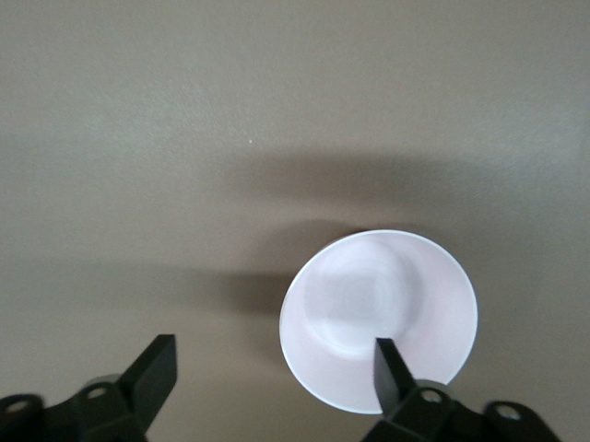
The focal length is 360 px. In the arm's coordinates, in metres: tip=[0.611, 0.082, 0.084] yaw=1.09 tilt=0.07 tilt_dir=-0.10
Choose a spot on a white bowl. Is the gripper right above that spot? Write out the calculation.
White bowl: at (392, 284)
Going straight down, the gripper lands at: (278, 313)
Offset right in the image ≈ 0.080 m
Offset up in the image ≈ 0.004 m
Image right, in the arm's axes = (cos(yaw), sin(yaw)) = (cos(1.09), sin(1.09)) = (0.462, 0.887)
Image up, in the arm's axes = (-sin(yaw), cos(yaw)) = (-0.887, 0.462)
Move = offset right × image right + offset up × image up = 0.080 × (0.462, 0.887) + 0.004 × (-0.887, 0.462) = (0.033, 0.073) m
Goal = tip + move = (0.611, 0.082) + (0.033, 0.073) = (0.644, 0.155) m
Distance to move = √(0.033² + 0.073²) = 0.080 m
Lined up (within 0.02 m)? 0.080 ≥ 0.02, so no
